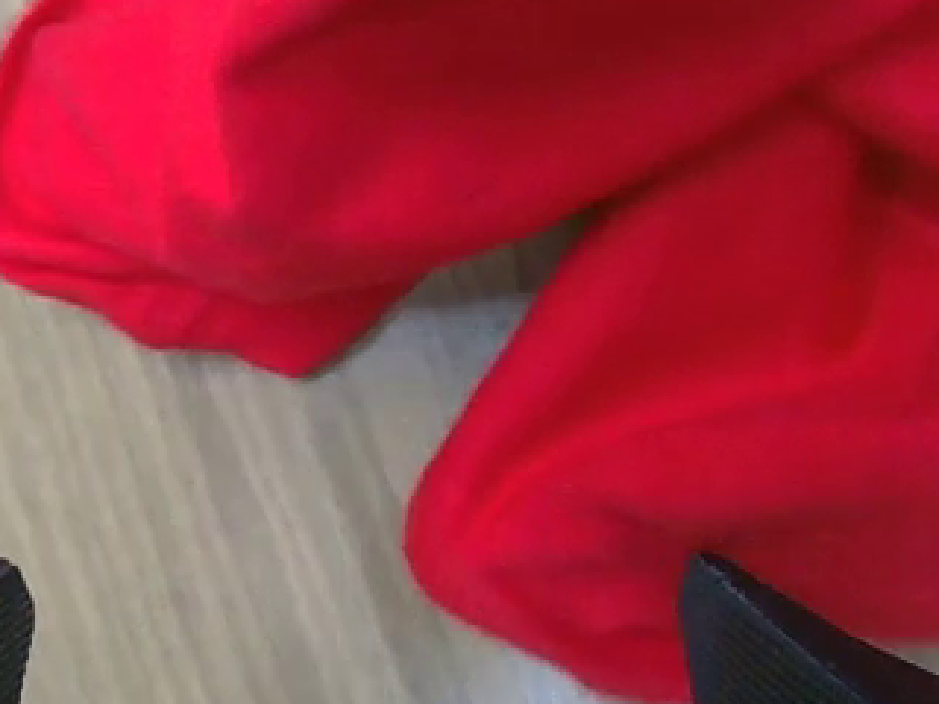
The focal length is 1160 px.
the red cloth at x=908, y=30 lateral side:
right
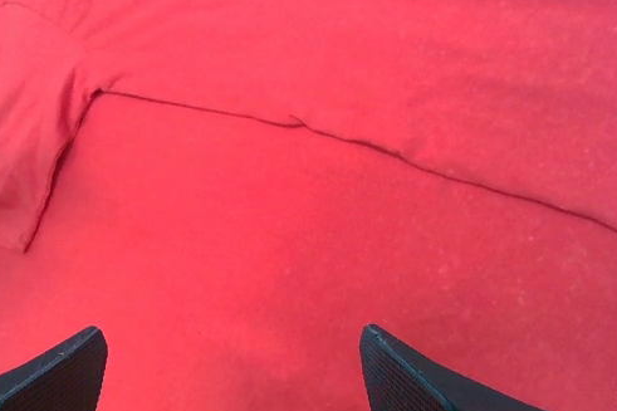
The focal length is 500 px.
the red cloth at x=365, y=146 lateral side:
right
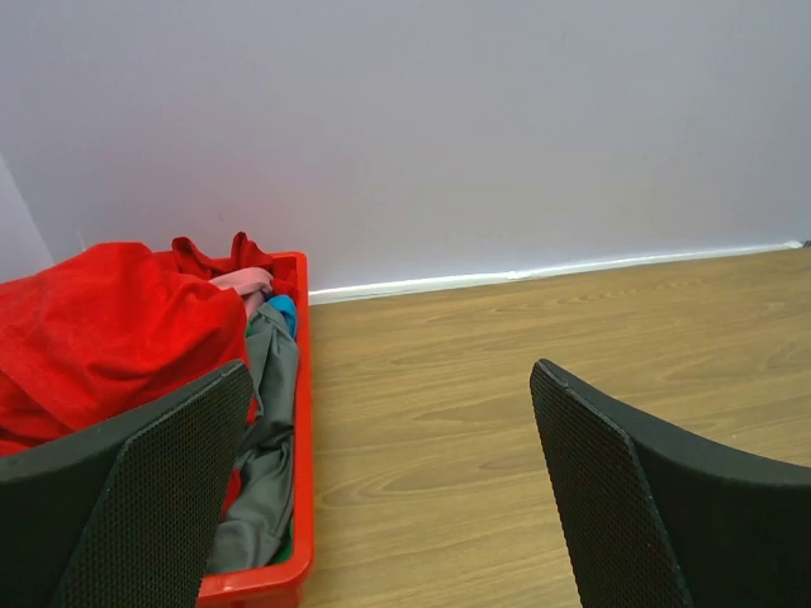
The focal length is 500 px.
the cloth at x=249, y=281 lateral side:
left
